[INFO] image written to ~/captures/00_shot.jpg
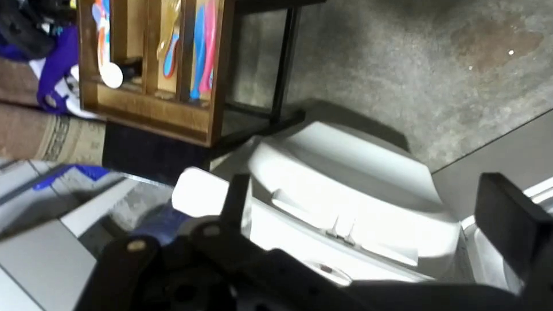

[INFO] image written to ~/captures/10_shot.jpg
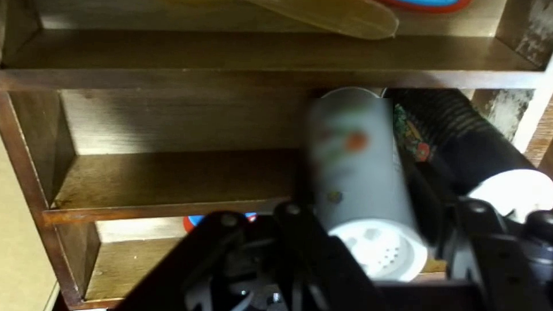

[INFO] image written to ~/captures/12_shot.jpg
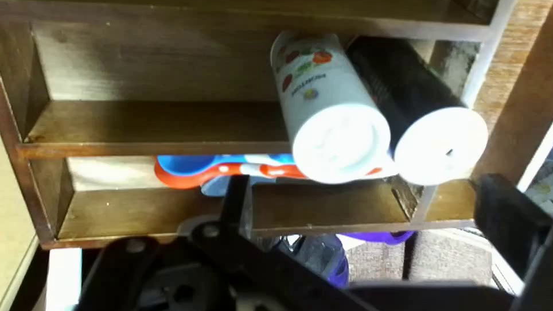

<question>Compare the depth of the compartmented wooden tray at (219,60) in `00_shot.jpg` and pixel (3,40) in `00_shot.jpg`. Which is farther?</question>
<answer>Pixel (3,40) in `00_shot.jpg`</answer>
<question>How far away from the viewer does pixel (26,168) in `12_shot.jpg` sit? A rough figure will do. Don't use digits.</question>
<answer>Twenty-two centimetres</answer>
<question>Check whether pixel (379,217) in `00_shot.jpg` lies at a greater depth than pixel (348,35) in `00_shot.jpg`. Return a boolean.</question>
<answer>False</answer>
